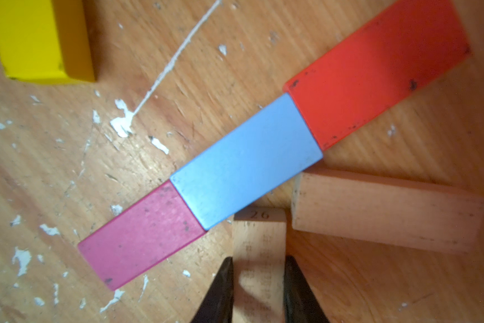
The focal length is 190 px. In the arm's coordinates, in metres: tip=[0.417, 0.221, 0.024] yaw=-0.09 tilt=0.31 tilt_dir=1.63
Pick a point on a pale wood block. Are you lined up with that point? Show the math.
Pale wood block: at (260, 237)
Going straight down, the gripper lands at: (260, 267)
Gap right in the picture ≈ 0.000 m
Gap up in the picture ≈ 0.020 m
Picture right, in the arm's axes = (cos(yaw), sin(yaw)) = (cos(-0.09), sin(-0.09)) = (0.996, -0.090)
Picture up, in the arm's axes = (-sin(yaw), cos(yaw)) = (0.090, 0.996)
Move = gap right * picture right + gap up * picture up = 0.000 * (0.996, -0.090) + 0.020 * (0.090, 0.996) = (0.002, 0.020) m
Goal = tip + move = (0.417, 0.221) + (0.002, 0.020) = (0.419, 0.241) m
Length of the move = sqrt(0.002^2 + 0.020^2) = 0.02010 m
Lined up (within 0.02 m)? 0.02010 >= 0.02, so no
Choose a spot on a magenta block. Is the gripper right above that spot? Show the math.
Magenta block: at (138, 232)
Going straight down, the gripper lands at: (260, 267)
Gap right in the picture ≈ -0.057 m
Gap up in the picture ≈ 0.020 m
Picture right, in the arm's axes = (cos(yaw), sin(yaw)) = (cos(-0.09), sin(-0.09)) = (0.996, -0.090)
Picture up, in the arm's axes = (-sin(yaw), cos(yaw)) = (0.090, 0.996)
Move = gap right * picture right + gap up * picture up = -0.057 * (0.996, -0.090) + 0.020 * (0.090, 0.996) = (-0.055, 0.025) m
Goal = tip + move = (0.417, 0.221) + (-0.055, 0.025) = (0.362, 0.246) m
Length of the move = sqrt((-0.055)^2 + 0.025^2) = 0.060 m
Lined up (within 0.02 m)? 0.060 >= 0.02, so no
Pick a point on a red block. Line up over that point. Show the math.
Red block: at (374, 70)
Going straight down, the gripper lands at: (260, 267)
Gap right in the picture ≈ 0.043 m
Gap up in the picture ≈ 0.085 m
Picture right, in the arm's axes = (cos(yaw), sin(yaw)) = (cos(-0.09), sin(-0.09)) = (0.996, -0.090)
Picture up, in the arm's axes = (-sin(yaw), cos(yaw)) = (0.090, 0.996)
Move = gap right * picture right + gap up * picture up = 0.043 * (0.996, -0.090) + 0.085 * (0.090, 0.996) = (0.050, 0.081) m
Goal = tip + move = (0.417, 0.221) + (0.050, 0.081) = (0.467, 0.302) m
Length of the move = sqrt(0.050^2 + 0.081^2) = 0.095 m
Already lined up (within 0.02 m)? 0.095 >= 0.02, so no
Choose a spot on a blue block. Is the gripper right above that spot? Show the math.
Blue block: at (246, 159)
Going straight down, the gripper lands at: (260, 267)
Gap right in the picture ≈ -0.006 m
Gap up in the picture ≈ 0.053 m
Picture right, in the arm's axes = (cos(yaw), sin(yaw)) = (cos(-0.09), sin(-0.09)) = (0.996, -0.090)
Picture up, in the arm's axes = (-sin(yaw), cos(yaw)) = (0.090, 0.996)
Move = gap right * picture right + gap up * picture up = -0.006 * (0.996, -0.090) + 0.053 * (0.090, 0.996) = (-0.001, 0.053) m
Goal = tip + move = (0.417, 0.221) + (-0.001, 0.053) = (0.416, 0.274) m
Length of the move = sqrt((-0.001)^2 + 0.053^2) = 0.053 m
Lined up (within 0.02 m)? 0.053 >= 0.02, so no
